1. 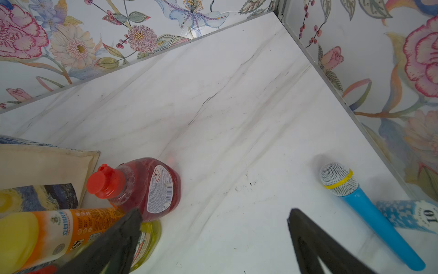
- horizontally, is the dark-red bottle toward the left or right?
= left
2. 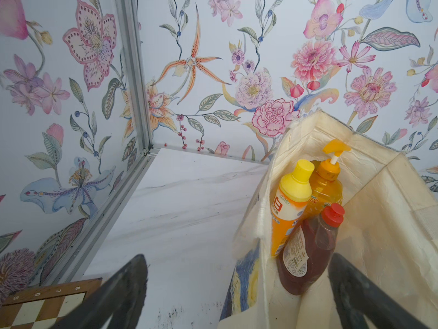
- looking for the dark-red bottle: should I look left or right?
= right
